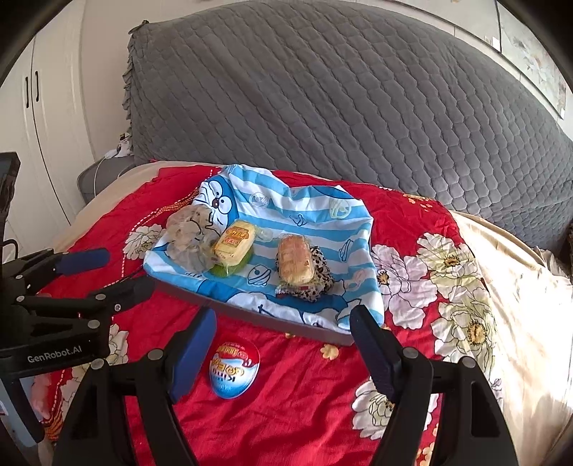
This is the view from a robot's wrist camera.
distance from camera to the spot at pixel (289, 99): 487mm
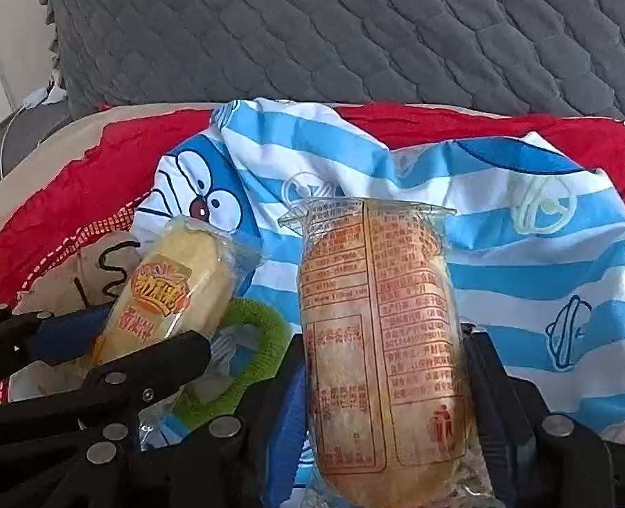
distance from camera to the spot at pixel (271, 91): 527mm
